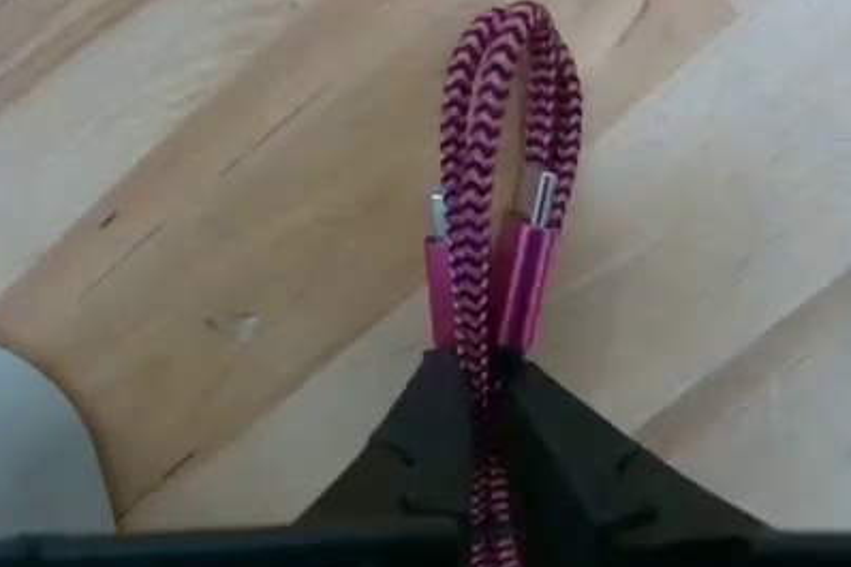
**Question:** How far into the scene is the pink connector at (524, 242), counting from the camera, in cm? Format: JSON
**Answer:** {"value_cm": 10.4}

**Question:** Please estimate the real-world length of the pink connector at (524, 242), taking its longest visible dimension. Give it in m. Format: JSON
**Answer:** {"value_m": 0.027}

